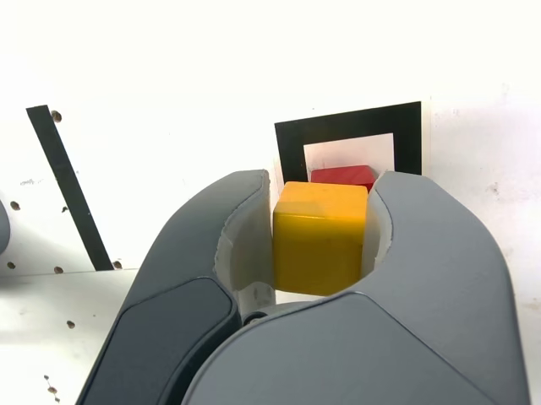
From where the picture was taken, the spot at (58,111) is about 10 inches away.
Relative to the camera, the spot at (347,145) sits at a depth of 9 inches.
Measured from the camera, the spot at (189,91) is 9 inches away.
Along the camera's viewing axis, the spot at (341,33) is 8 inches out.
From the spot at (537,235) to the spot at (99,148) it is 13 inches.
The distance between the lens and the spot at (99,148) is 10 inches.
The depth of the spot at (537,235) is 9 inches.
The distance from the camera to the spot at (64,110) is 10 inches.
